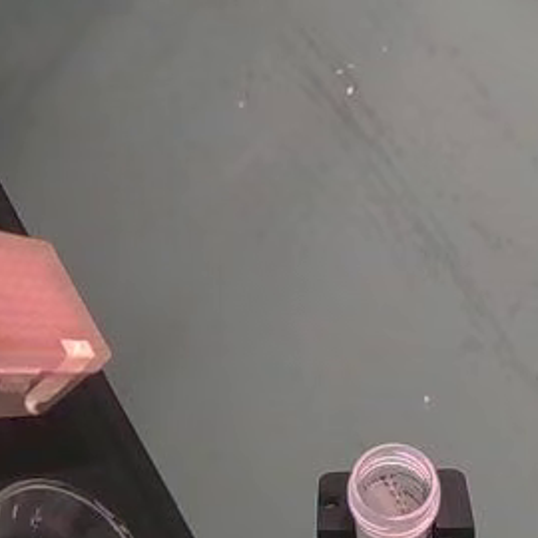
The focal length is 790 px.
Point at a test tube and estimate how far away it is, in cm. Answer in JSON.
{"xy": [393, 487], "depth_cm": 14.7}
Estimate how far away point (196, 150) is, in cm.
91.4
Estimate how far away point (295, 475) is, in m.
0.819
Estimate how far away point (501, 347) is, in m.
0.759
